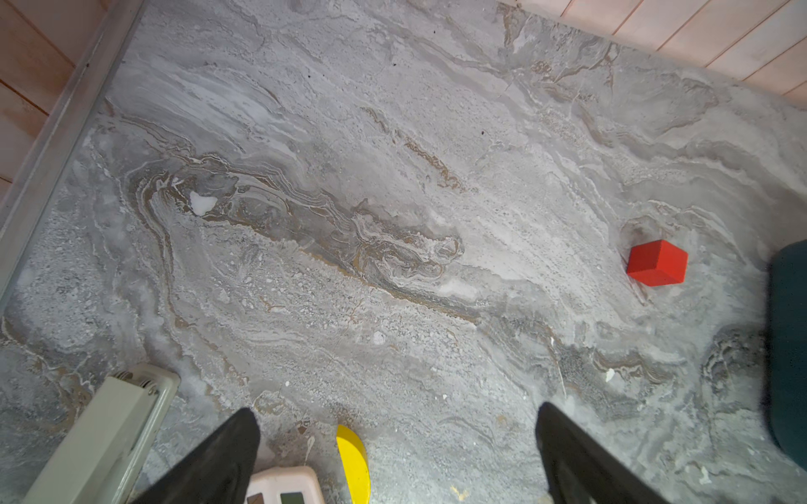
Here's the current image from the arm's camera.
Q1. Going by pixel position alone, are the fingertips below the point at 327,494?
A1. No.

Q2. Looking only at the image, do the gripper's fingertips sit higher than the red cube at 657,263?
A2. No.

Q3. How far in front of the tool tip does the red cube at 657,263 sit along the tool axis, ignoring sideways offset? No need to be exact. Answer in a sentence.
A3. The axial distance from the jaws to the red cube at 657,263 is 6 inches.

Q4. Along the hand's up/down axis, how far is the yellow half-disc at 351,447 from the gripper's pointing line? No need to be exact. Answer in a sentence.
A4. Relative to where the jaws point in the wrist view, the yellow half-disc at 351,447 is 4 inches down.

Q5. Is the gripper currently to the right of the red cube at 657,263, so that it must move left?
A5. No

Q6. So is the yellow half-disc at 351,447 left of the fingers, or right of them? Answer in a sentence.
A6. Relative to the end effector, the yellow half-disc at 351,447 falls on the left.

